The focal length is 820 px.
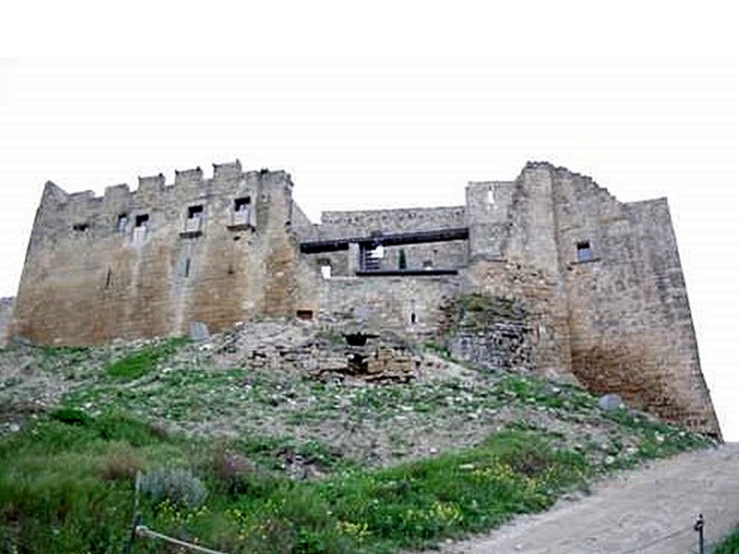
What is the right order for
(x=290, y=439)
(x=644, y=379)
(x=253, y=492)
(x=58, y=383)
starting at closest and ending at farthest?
(x=253, y=492), (x=290, y=439), (x=58, y=383), (x=644, y=379)

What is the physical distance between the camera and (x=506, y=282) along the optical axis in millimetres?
23641

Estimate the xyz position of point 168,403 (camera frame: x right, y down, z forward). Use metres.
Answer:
(-3.65, 2.30, 14.80)

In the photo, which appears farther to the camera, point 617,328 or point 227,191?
point 227,191

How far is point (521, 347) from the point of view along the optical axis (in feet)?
74.5

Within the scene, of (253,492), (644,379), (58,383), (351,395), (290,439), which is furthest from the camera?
(644,379)

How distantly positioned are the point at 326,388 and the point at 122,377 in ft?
16.9

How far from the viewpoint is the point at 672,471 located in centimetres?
1296

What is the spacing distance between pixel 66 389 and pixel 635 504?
12444 millimetres

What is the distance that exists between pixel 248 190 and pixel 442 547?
2026 centimetres

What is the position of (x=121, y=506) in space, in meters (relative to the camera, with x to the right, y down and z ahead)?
(-2.30, 2.13, 7.56)

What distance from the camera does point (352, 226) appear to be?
92.3 ft

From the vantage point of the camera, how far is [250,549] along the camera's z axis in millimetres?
7164

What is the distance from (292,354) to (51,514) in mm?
10771

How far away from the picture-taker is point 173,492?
812 centimetres

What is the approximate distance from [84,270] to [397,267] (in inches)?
433

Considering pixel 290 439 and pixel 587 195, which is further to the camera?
pixel 587 195

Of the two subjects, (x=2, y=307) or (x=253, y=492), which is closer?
(x=253, y=492)

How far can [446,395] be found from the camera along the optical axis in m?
15.8

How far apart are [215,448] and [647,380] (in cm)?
1516

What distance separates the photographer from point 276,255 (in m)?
26.0

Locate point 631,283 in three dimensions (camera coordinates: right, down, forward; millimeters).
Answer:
(7547, 173, 23516)

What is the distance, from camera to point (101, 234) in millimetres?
28953
